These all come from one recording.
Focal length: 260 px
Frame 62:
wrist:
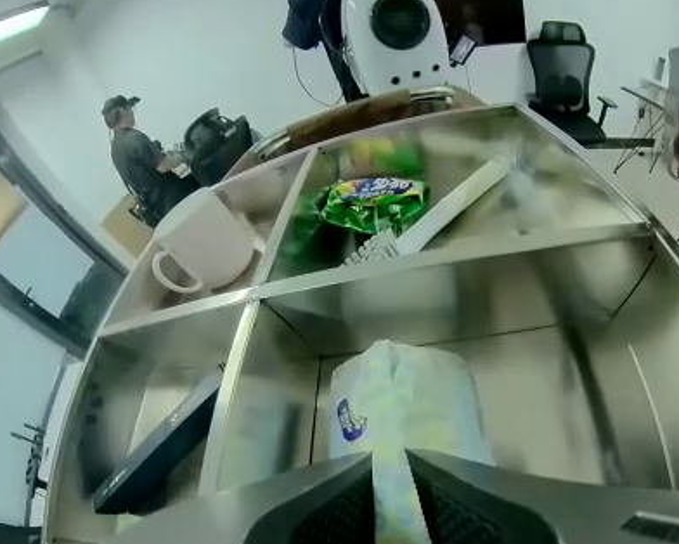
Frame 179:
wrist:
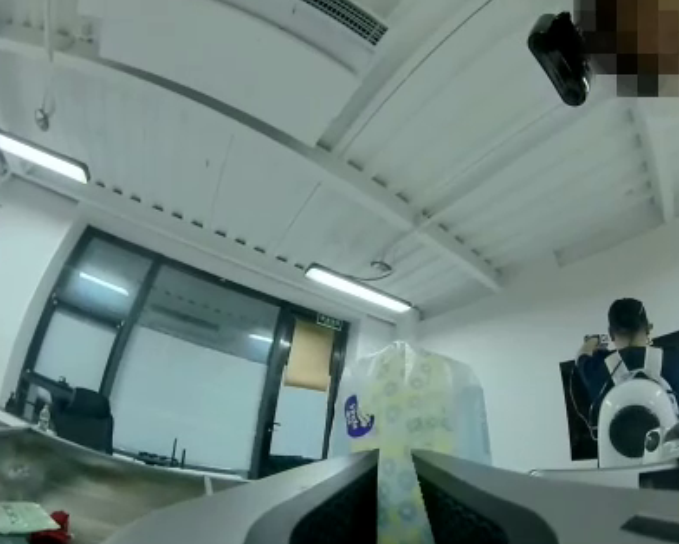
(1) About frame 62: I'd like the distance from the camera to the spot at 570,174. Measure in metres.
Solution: 0.150 m
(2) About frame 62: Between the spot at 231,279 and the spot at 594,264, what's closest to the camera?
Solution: the spot at 594,264
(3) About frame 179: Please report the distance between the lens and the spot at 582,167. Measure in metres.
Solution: 1.482 m
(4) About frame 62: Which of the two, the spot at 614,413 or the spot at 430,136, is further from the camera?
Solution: the spot at 430,136
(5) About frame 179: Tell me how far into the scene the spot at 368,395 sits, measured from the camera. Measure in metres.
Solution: 0.105 m
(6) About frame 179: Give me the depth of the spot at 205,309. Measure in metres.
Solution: 3.019 m
